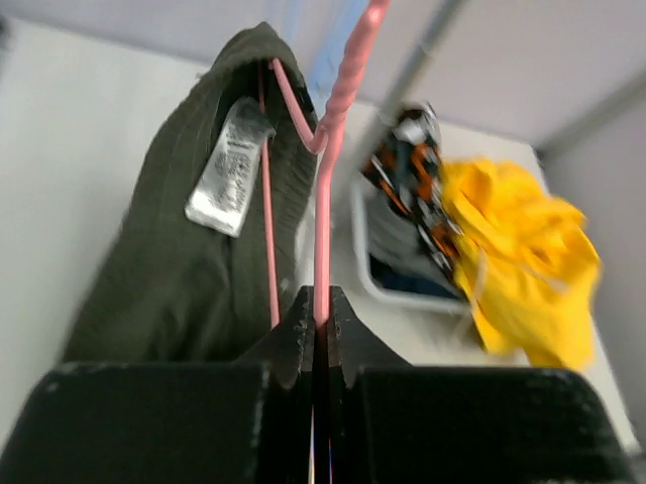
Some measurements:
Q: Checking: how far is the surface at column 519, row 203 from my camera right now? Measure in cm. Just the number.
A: 60
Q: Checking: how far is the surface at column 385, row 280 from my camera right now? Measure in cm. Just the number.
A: 56
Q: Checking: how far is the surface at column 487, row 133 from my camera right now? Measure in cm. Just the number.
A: 95
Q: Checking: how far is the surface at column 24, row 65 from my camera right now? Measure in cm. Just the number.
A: 57
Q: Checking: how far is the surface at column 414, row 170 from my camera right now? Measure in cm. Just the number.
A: 52
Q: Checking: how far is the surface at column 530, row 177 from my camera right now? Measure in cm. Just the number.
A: 66
